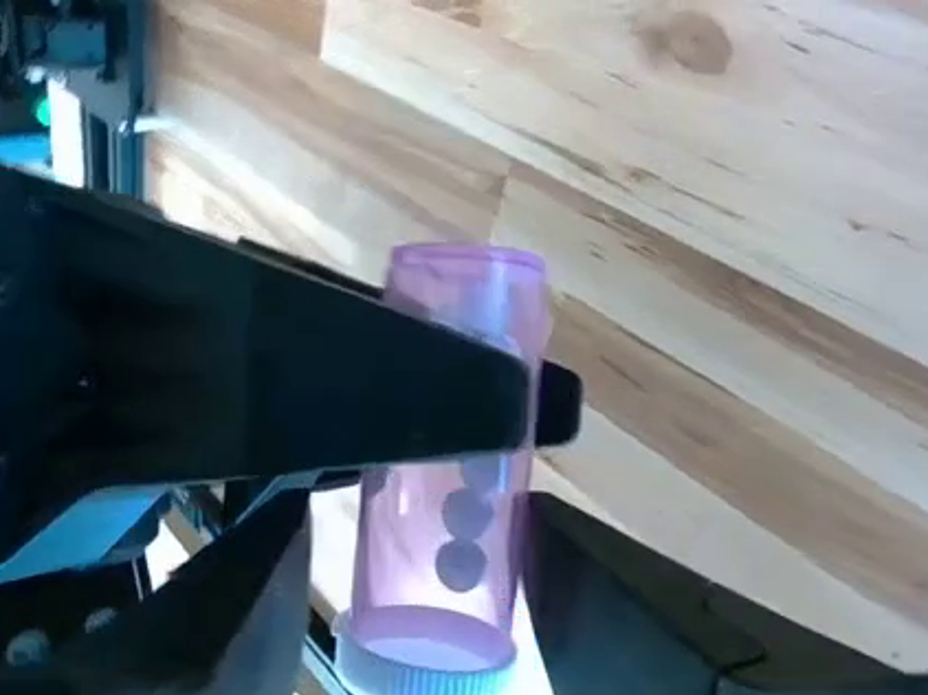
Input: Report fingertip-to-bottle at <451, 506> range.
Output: ~0.007 m
